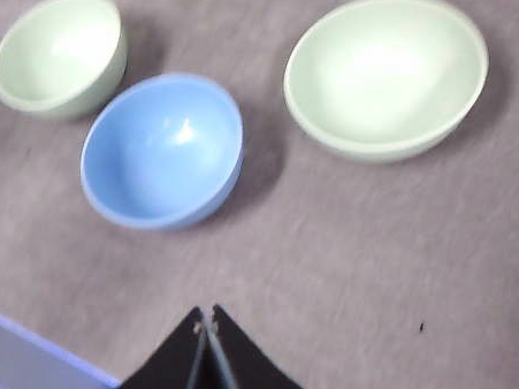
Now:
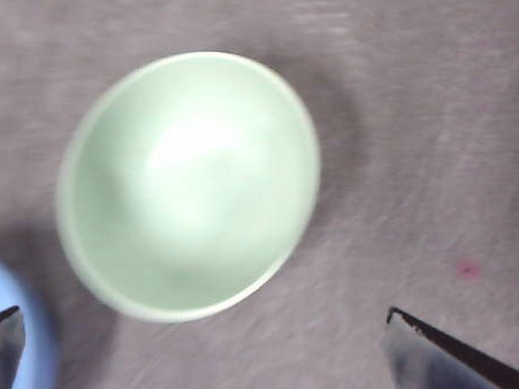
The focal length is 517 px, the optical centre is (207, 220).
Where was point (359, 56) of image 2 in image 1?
out of view
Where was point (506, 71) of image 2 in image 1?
out of view
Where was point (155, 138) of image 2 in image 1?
[355, 54]
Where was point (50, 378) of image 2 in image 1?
[235, 184]
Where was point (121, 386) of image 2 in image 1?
[273, 214]
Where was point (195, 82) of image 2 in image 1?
[403, 18]
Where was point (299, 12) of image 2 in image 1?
[482, 4]
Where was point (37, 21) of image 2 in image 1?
out of view
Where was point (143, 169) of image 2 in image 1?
[337, 74]
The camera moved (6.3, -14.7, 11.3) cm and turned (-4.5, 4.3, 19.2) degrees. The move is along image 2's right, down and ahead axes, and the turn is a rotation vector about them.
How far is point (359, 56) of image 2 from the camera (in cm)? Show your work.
Match in image 1: out of view, so can't triangulate
Depth by eye ≈ 29.6 cm
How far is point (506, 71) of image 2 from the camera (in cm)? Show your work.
Match in image 1: out of view, so can't triangulate
Depth by eye ≈ 26.7 cm
